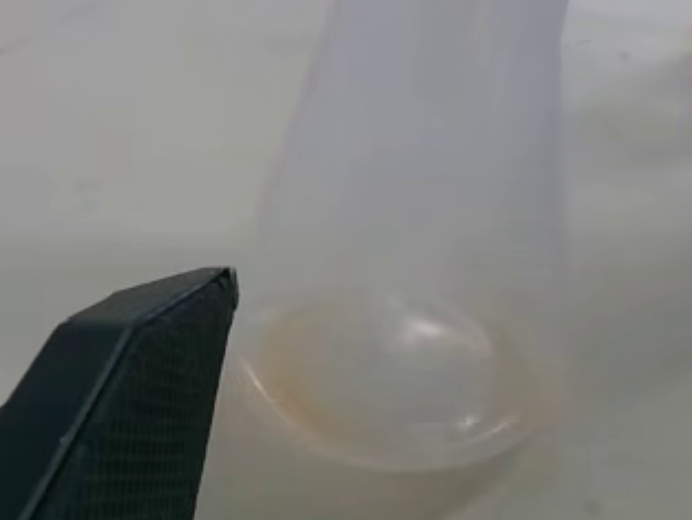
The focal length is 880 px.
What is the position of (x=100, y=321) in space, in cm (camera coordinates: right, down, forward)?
(-2.1, 0.5, 8.0)

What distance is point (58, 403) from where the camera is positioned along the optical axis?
0.07m

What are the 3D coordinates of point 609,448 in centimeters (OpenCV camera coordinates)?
(6.4, 4.6, 20.5)

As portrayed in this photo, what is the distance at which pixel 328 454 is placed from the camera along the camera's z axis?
19.5 cm

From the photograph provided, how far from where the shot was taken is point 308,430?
0.20 meters

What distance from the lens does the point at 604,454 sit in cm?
20.3

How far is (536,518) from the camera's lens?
0.19 m

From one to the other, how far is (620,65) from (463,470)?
0.964 feet

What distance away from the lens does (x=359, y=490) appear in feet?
0.62

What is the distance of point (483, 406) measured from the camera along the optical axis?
0.21 metres

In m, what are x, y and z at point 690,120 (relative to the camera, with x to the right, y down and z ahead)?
(0.157, -0.064, 0.379)

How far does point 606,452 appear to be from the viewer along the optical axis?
0.668 feet

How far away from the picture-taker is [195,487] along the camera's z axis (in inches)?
3.58
